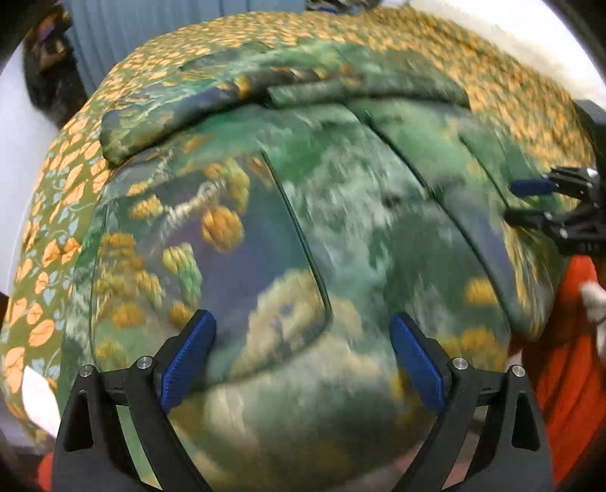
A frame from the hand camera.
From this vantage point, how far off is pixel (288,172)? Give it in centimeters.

It's 14.5 cm away.

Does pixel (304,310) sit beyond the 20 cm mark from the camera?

no

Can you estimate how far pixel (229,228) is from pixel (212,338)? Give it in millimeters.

Looks like 58 mm.

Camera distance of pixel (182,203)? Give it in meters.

The camera is 0.130 m from pixel (182,203).

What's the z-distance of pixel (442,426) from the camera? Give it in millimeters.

40 mm.

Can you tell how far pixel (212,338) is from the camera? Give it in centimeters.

9.2 cm or so.

